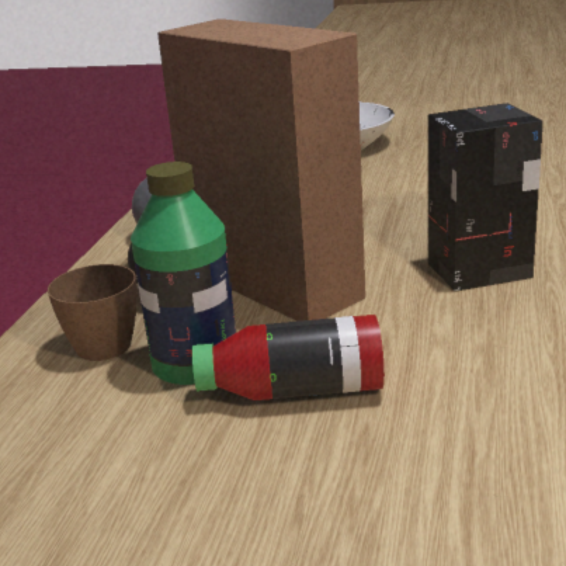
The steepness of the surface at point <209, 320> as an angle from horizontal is 90°.
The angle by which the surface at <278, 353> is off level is 48°.
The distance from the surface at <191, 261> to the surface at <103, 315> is 0.093 metres.
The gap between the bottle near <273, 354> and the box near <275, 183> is 0.060 metres.
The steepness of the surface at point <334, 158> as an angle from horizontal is 90°.
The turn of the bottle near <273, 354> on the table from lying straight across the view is 4°.
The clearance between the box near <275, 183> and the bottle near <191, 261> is 0.057 metres.
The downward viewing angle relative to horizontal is 26°.
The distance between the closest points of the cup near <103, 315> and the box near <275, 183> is 0.092 metres.
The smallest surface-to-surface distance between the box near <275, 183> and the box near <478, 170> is 0.069 metres.
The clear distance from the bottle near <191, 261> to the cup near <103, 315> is 0.014 metres.
